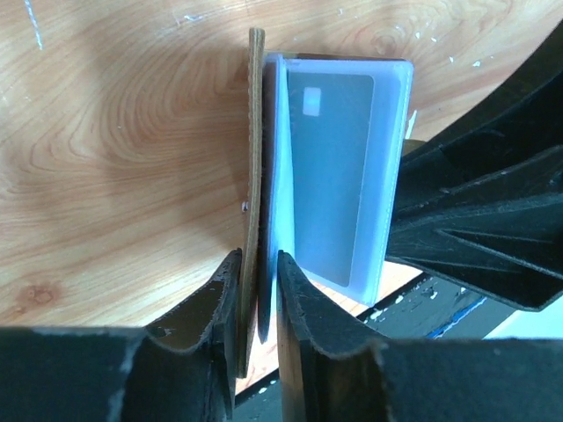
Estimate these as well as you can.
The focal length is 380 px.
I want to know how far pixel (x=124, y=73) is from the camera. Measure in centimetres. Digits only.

13.9

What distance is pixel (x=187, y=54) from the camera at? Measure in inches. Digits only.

5.9

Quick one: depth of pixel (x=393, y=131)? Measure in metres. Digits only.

0.133

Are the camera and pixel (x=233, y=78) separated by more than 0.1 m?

Yes.

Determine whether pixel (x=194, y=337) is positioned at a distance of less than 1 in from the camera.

No.

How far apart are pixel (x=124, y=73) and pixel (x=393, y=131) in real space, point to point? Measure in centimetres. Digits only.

10.0

